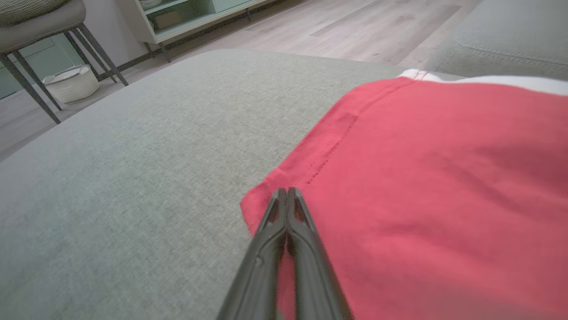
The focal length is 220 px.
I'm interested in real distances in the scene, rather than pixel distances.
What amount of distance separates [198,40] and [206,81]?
2050mm

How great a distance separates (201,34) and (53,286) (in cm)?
241.4

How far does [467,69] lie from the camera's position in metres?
0.348

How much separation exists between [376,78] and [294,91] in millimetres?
86

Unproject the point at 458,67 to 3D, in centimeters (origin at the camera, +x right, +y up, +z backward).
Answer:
(29.4, 18.6, -35.8)

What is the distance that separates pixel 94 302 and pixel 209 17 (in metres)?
2.127

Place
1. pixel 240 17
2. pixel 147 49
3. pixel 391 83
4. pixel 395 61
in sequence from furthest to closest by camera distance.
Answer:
pixel 240 17, pixel 147 49, pixel 395 61, pixel 391 83

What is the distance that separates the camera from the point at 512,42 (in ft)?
1.024

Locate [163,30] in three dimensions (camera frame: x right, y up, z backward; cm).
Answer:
(-91.2, 112.0, -161.7)

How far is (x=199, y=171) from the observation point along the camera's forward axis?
16.2 cm

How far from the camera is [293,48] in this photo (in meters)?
1.392

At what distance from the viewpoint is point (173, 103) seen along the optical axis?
25.7cm

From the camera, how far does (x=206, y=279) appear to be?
0.354 ft

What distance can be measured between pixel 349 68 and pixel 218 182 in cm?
20.8

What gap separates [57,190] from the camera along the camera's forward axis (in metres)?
0.190

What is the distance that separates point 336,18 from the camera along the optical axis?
1684 millimetres

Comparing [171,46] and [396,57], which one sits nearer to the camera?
[396,57]

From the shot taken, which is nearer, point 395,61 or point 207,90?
point 207,90

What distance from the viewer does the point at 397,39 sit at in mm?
1228

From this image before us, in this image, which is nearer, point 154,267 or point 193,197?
point 154,267

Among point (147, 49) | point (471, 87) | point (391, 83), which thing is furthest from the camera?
point (147, 49)

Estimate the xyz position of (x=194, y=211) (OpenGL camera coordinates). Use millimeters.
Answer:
(-57, -21, -138)

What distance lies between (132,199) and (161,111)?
0.131m
